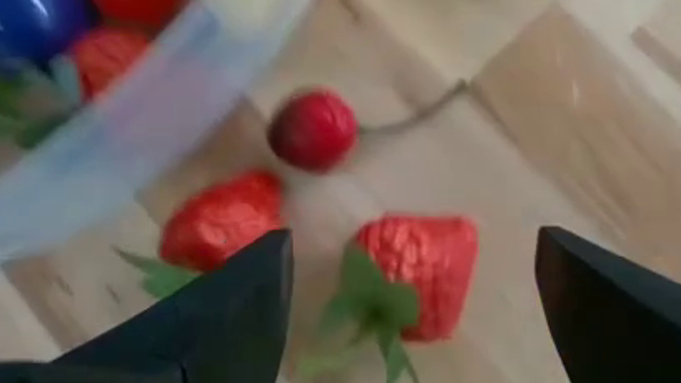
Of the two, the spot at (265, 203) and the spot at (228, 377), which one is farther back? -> spot at (265, 203)
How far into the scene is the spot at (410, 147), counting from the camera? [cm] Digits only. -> 15.0
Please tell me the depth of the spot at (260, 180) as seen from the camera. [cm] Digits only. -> 14.7
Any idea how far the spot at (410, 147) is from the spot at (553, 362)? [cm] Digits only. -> 6.7
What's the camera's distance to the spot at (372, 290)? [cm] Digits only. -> 13.2
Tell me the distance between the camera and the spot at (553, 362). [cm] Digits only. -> 13.9
